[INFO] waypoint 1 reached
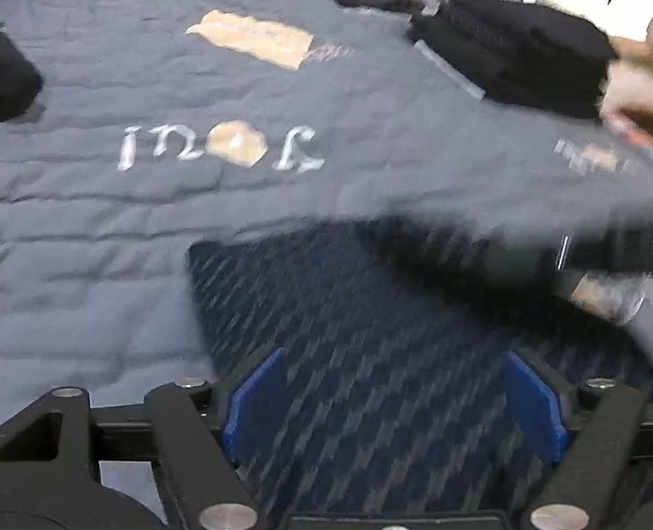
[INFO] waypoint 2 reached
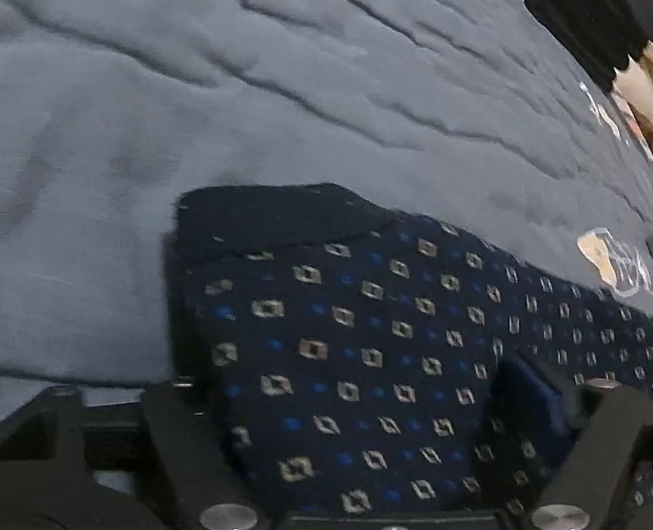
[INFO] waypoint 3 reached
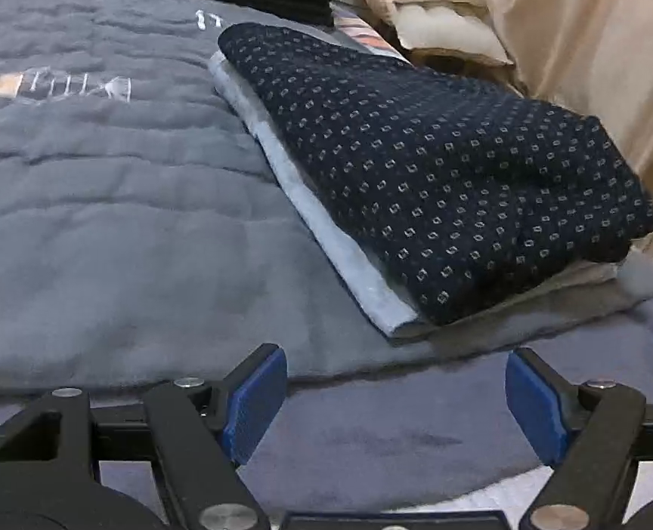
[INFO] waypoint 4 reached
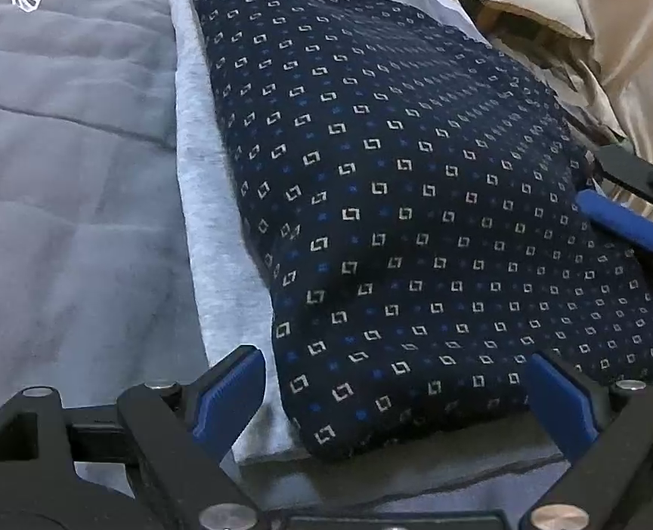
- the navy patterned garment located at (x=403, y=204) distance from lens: 183 mm.
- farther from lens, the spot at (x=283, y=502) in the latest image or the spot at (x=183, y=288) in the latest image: The spot at (x=183, y=288) in the latest image.
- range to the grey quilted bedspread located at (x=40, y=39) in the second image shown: 135 mm.
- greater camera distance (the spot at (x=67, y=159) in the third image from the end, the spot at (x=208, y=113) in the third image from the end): The spot at (x=208, y=113) in the third image from the end.
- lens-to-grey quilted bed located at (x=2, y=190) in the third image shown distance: 264 mm.
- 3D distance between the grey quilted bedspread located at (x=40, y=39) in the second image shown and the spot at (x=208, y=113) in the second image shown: 58 mm.
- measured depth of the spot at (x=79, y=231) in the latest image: 194 mm.
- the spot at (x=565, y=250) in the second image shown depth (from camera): 318 mm.
